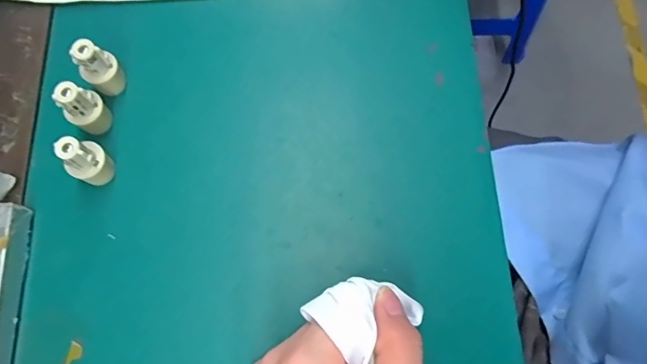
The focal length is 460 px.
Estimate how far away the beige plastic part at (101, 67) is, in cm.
30.2
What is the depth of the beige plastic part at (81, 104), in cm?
29.5
